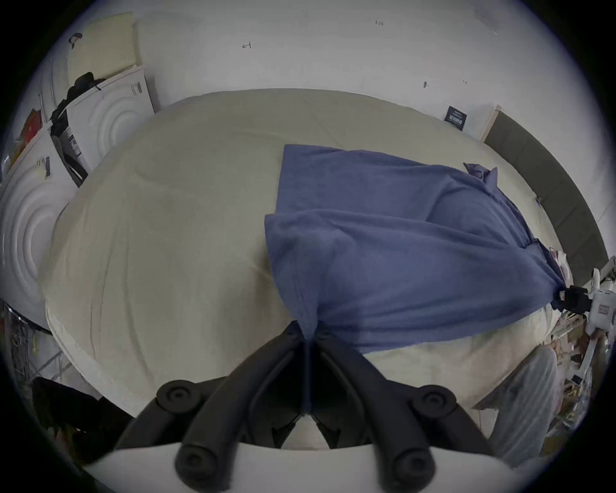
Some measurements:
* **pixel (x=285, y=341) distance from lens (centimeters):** 8.5
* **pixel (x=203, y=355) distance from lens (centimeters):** 12.7
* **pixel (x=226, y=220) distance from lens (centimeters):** 19.3
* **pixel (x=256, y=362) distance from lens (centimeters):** 6.7
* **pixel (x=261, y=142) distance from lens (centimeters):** 29.2
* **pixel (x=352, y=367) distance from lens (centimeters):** 6.4
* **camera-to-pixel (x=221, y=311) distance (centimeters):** 14.7
